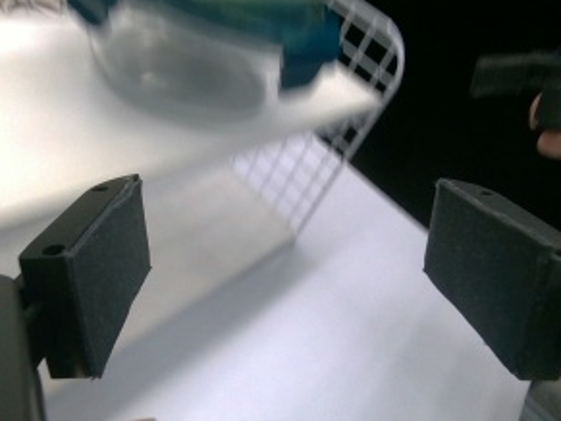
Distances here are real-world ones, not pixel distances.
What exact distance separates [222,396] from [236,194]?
0.771 ft

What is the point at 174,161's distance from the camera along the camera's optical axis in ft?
0.691

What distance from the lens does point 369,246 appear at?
0.558 m

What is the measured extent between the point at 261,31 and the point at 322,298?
330 millimetres

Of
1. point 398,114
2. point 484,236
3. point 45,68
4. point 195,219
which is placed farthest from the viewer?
point 398,114

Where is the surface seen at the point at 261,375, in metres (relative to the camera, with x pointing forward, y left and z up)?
(0.370, 0.018, -0.147)

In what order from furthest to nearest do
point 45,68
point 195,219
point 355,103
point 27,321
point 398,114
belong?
point 398,114
point 195,219
point 355,103
point 45,68
point 27,321

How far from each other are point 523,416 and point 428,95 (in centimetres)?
80.6

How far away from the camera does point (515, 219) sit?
85 mm

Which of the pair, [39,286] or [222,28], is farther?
[222,28]

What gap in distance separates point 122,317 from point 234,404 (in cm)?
28.7

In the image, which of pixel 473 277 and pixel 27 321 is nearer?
pixel 27 321

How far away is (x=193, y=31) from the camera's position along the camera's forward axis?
7.44 inches

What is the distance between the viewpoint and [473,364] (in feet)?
1.590

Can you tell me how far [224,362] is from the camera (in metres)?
0.364

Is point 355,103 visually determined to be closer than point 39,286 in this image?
No

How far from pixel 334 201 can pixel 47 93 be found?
43.7 cm

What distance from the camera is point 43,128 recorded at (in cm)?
18.8

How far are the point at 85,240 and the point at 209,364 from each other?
311 mm

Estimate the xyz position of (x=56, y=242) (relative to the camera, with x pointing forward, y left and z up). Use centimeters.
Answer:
(7.4, 4.1, -0.6)

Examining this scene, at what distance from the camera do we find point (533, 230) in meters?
0.081

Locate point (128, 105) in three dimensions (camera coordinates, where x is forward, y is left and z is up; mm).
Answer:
(222, 82, 57)

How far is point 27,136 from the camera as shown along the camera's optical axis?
181mm
